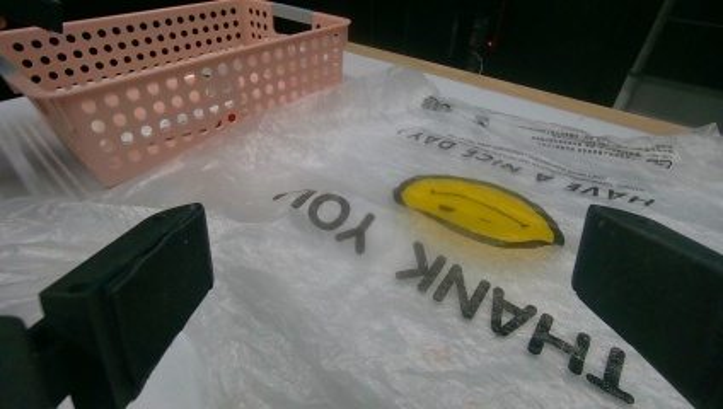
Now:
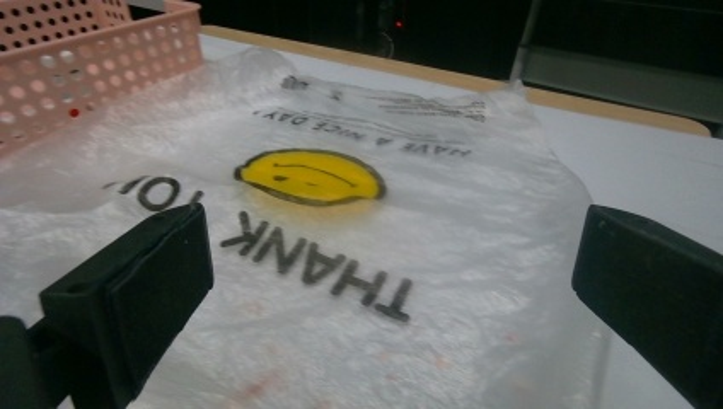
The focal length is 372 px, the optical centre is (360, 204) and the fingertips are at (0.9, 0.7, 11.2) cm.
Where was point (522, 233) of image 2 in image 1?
out of view
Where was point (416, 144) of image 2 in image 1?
[583, 184]
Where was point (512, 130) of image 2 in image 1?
[706, 181]
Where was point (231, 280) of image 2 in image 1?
[414, 318]
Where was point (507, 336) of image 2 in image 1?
out of view
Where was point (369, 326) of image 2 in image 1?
[585, 400]
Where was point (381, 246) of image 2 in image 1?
[574, 302]
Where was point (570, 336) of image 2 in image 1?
out of view
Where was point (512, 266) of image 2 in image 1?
out of view
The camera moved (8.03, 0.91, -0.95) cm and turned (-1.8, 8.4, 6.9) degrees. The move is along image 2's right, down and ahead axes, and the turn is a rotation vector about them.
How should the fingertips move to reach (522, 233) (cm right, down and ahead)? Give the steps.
Match in image 1: out of view, so can't triangulate
Estimated depth: about 23.9 cm
Right of the camera = (x - centre x) * depth / focal length = (522 - 360) * 23.9 / 372 = 10.4 cm
Down from the camera = (y - centre y) * depth / focal length = (233 - 204) * 23.9 / 372 = 1.9 cm
Offset = (right, down, depth) - fingertips = (10.4, 1.9, 23.9) - (0.9, 0.7, 11.2) = (9.5, 1.2, 12.7) cm
Is that point where the fingertips would close? no
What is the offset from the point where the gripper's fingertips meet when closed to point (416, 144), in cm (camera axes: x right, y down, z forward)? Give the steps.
Match in image 1: (583, 184)
Lens distortion: small
Without the rotation = (583, 184) rotated by (1.8, -8.4, -6.9) degrees = (511, 152)
Disparity in x = 511 - 416 = 95 px
Pixels from centre = 511 - 360 = 151 px
Depth = (focal length * move right - pixels from centre * move ahead) / disparity = (372 * 8.03 - 151 * (-0.95)) / 95 = (2987.16 - (-143.45)) / 95 = 3130.61 / 95 = 33.0 cm
Right of the camera = (x - centre x) * depth / focal length = (416 - 360) * 33.0 / 372 = 5.0 cm
Down from the camera = (y - centre y) * depth / focal length = (144 - 204) * 33.0 / 372 = -5.3 cm
Offset = (right, down, depth) - fingertips = (5.0, -5.3, 33.0) - (0.9, 0.7, 11.2) = (4.1, -6.0, 21.8) cm
Is that point where the fingertips would close? no
